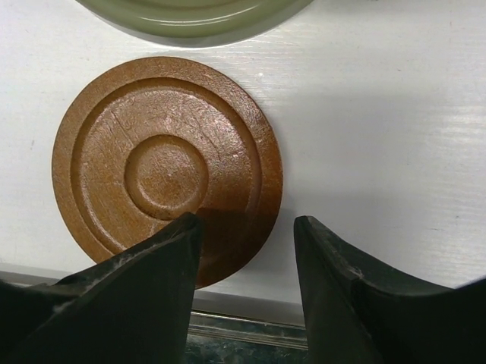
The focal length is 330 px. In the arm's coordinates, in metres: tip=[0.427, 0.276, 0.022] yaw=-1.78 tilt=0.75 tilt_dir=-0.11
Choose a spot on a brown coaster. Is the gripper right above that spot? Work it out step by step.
Brown coaster: at (166, 152)
Spot straight below the gripper: (247, 220)
Offset right in the image ≈ -0.038 m
Offset up in the image ≈ 0.031 m
Image right, in the arm's axes = (cos(yaw), sin(yaw)) = (cos(-1.78), sin(-1.78)) = (-0.208, -0.978)
Image up, in the arm's axes = (-sin(yaw), cos(yaw)) = (0.978, -0.208)
Move = offset right · image right + offset up · image up = -0.038 · (-0.208, -0.978) + 0.031 · (0.978, -0.208) = (0.038, 0.031) m
Target = tip + move = (0.427, 0.276) + (0.038, 0.031) = (0.465, 0.307) m
Distance to move = √(0.038² + 0.031²) = 0.049 m
Lined up (within 0.02 m)? 0.049 ≥ 0.02, so no
